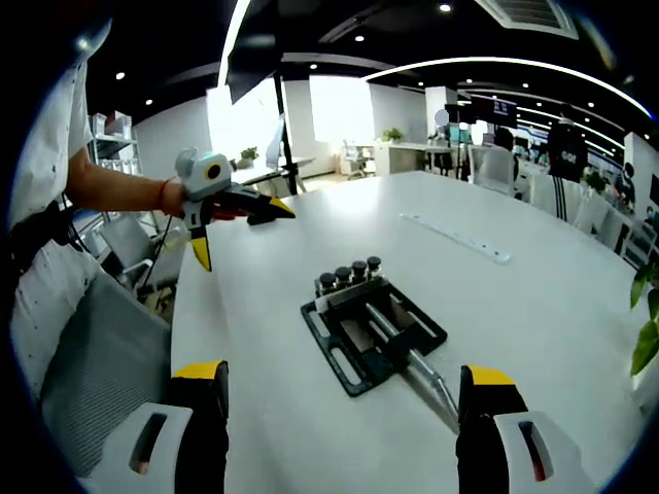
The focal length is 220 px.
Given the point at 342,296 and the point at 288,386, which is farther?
the point at 342,296

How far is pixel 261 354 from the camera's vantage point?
243mm

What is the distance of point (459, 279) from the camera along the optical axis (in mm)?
327

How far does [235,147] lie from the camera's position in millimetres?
3492

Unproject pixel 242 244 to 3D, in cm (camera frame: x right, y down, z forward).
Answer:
(-24.2, -4.6, 51.1)

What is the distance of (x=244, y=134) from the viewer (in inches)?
136.11

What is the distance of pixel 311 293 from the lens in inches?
13.22

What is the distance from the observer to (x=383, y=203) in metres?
0.665

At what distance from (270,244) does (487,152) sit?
1.983 meters

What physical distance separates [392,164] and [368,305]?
4016 mm

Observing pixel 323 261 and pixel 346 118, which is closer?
pixel 323 261

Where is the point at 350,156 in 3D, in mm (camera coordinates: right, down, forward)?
(246, -2227, 4211)

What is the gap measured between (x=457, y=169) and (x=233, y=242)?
4.283 metres

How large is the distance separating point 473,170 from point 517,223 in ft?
5.281

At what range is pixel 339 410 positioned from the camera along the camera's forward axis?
0.180m

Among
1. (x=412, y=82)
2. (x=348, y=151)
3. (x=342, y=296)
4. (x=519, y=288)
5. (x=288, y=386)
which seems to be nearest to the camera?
(x=288, y=386)

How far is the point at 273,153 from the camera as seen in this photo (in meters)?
0.874
